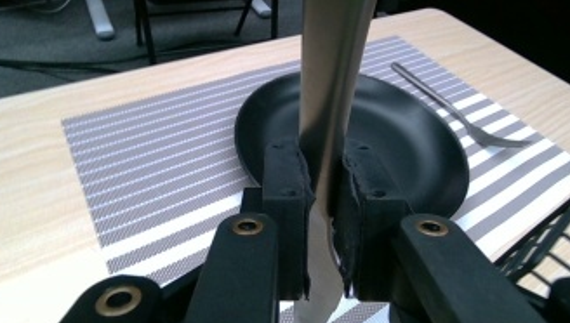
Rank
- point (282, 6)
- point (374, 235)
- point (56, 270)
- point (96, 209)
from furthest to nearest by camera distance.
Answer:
point (282, 6) > point (96, 209) > point (56, 270) > point (374, 235)

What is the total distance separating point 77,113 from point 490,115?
44.8cm

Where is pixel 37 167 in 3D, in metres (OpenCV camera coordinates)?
(-0.206, 0.005, 0.313)

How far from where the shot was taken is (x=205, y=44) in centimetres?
161.6

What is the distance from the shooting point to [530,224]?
13.06 inches

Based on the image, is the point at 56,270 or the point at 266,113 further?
the point at 266,113

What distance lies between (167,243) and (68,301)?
0.230 ft

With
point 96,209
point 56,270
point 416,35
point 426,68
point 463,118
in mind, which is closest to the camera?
point 56,270

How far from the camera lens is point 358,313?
0.854 ft

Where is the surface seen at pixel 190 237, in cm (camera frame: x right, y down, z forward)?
(-7.1, 5.7, 28.6)

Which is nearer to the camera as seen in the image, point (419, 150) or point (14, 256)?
point (14, 256)

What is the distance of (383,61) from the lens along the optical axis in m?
0.492

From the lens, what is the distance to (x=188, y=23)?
1.723m

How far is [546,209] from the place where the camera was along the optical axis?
1.138 ft

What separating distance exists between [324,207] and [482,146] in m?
0.357

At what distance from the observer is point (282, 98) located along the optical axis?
38.5 centimetres

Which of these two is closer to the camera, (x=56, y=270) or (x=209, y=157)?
(x=56, y=270)

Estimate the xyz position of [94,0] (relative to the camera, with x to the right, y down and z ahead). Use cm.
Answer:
(-85.7, -72.4, 167.2)

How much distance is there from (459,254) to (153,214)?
0.268 metres

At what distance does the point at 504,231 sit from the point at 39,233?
371mm

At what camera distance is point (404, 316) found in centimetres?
7.4

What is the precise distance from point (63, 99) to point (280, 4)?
1.795 meters

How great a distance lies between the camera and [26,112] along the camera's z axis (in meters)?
0.356
